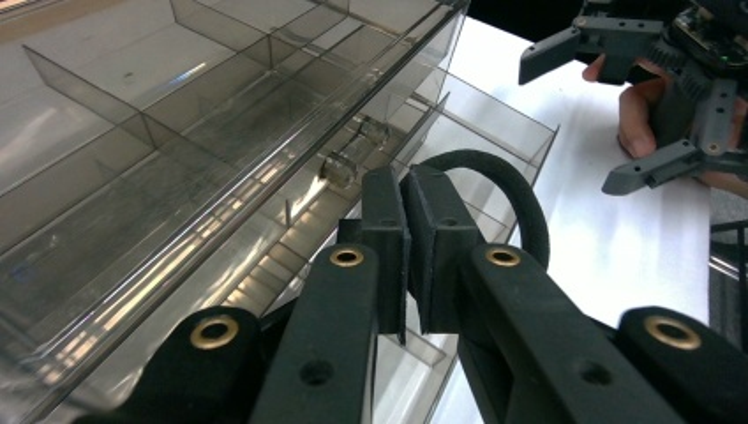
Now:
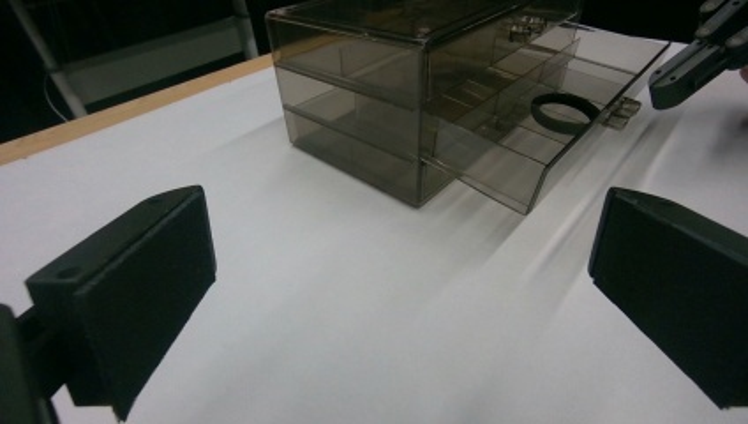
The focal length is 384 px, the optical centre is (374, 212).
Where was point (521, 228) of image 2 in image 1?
out of view
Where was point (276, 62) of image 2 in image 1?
out of view
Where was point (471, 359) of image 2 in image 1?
out of view
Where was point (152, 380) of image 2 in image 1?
out of view
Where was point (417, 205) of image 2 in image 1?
out of view
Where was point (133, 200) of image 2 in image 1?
out of view
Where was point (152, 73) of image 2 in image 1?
out of view
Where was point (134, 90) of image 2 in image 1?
out of view
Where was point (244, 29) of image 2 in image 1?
out of view
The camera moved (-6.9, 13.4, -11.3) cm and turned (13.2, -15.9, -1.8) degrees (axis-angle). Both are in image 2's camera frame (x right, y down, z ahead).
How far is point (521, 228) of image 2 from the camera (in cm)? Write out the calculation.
In image 1: out of view, so can't triangulate
Estimated depth ≈ 23.7 cm
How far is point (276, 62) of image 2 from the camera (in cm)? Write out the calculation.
In image 1: out of view, so can't triangulate
Estimated depth ≈ 27.5 cm
